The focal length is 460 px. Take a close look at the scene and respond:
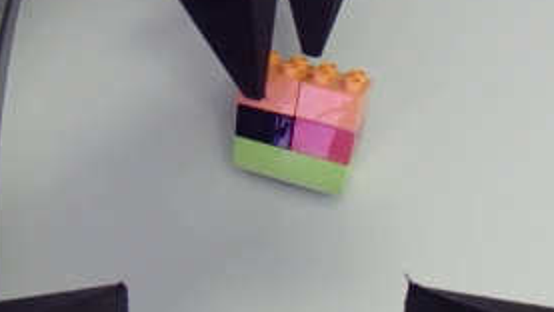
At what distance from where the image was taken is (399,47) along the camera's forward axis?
12.40 inches

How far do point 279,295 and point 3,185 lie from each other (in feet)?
0.693

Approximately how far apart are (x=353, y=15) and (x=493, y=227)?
0.191 meters

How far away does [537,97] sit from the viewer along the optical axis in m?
0.282

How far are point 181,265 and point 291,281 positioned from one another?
0.201 ft

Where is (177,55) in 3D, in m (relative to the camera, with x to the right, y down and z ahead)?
(-0.075, -0.076, 0.331)

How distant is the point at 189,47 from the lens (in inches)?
13.16

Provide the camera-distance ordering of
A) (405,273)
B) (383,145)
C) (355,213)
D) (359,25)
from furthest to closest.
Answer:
(359,25) → (383,145) → (355,213) → (405,273)

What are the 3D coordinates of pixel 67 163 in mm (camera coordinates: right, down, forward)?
(-143, 4, 287)

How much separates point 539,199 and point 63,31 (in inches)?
15.64

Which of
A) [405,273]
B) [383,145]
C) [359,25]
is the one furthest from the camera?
[359,25]

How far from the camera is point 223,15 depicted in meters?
0.183

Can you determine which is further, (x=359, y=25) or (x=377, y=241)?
(x=359, y=25)

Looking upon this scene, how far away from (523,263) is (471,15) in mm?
205

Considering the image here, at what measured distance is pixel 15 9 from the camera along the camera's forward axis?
0.393 meters

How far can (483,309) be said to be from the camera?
0.076 meters

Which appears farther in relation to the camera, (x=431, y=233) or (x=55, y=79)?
(x=55, y=79)

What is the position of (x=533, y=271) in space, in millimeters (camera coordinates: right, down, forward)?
(142, 62, 219)

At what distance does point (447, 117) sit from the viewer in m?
0.278

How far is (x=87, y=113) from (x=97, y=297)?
24.9 centimetres

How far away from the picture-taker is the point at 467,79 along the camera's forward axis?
29.4 centimetres

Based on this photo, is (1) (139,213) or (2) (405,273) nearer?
(2) (405,273)

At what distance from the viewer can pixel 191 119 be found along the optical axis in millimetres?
296
